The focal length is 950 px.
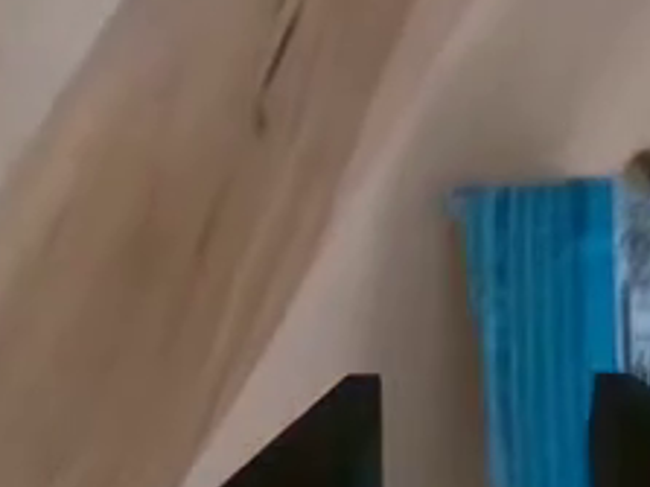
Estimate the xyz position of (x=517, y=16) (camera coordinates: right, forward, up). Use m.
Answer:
(0.031, 0.151, 0.037)

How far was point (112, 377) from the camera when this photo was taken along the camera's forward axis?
5.41 inches

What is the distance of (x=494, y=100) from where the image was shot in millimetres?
151

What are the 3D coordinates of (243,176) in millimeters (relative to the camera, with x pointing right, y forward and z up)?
(-12, 141, 10)

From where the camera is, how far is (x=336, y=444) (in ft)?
0.28

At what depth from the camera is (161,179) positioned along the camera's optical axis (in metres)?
0.14

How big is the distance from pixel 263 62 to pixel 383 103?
1.9 cm

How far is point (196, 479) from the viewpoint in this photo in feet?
0.46

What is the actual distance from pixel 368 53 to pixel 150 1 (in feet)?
0.11

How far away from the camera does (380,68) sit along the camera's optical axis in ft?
0.48

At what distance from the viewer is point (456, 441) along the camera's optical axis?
0.499 ft

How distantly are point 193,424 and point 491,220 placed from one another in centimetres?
5.4

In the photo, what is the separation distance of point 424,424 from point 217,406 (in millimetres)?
33

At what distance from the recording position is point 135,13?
0.14 m
